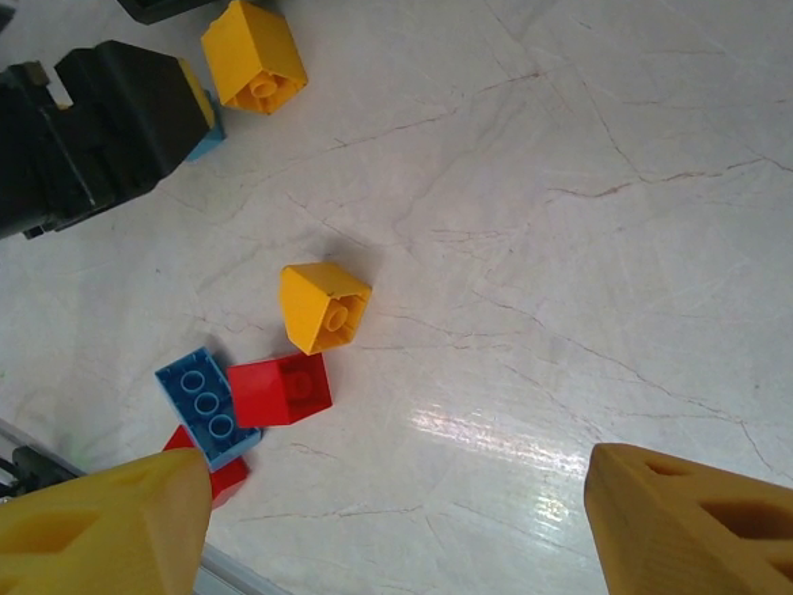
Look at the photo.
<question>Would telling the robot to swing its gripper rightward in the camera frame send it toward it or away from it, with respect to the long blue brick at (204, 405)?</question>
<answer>away from it</answer>
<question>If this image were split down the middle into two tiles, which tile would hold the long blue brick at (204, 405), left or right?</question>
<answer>left</answer>
